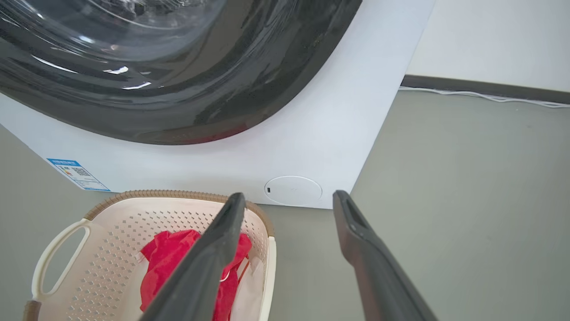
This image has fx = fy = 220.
pixel of the basket = (133, 220)
